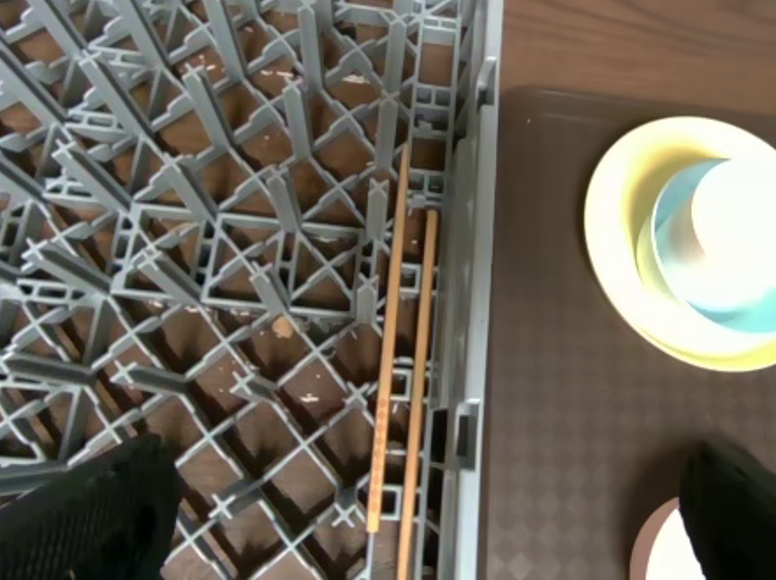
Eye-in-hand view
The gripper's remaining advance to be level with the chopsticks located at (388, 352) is 21 cm.
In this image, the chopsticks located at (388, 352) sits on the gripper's left.
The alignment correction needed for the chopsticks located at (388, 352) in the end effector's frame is 2 cm left and 13 cm down.
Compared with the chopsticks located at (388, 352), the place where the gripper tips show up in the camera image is lower.
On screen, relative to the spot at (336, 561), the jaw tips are higher.
